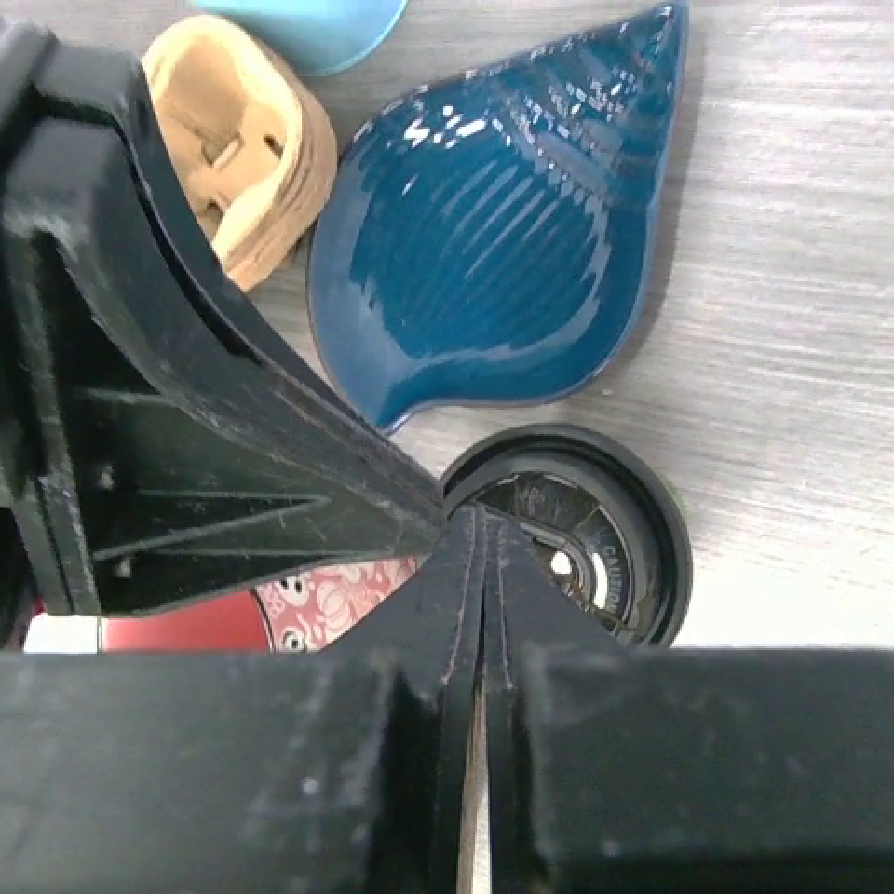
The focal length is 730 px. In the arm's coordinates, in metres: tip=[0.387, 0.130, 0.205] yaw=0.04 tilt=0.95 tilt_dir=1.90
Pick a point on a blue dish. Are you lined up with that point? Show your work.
Blue dish: pixel (485, 237)
Going straight down, the gripper lands at: (574, 513)
Offset right in the image ≈ -0.071 m
Offset up in the image ≈ 0.118 m
Image right, in the arm's axes = (cos(yaw), sin(yaw)) = (cos(0.04), sin(0.04)) = (0.999, 0.040)
Image up, in the arm's axes = (-sin(yaw), cos(yaw)) = (-0.040, 0.999)
Move = offset right × image right + offset up × image up = -0.071 × (0.999, 0.040) + 0.118 × (-0.040, 0.999) = (-0.076, 0.115) m
Target = tip + move = (0.387, 0.130) + (-0.076, 0.115) = (0.311, 0.245) m
Length of the move = √((-0.076)² + 0.115²) = 0.138 m
Lined up (within 0.02 m)? 0.138 ≥ 0.02, so no
